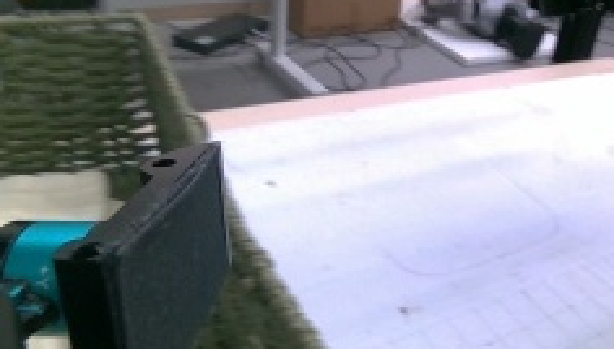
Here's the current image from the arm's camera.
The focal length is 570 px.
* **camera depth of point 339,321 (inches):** 12.8
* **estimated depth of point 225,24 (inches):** 98.3
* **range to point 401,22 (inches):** 108.2
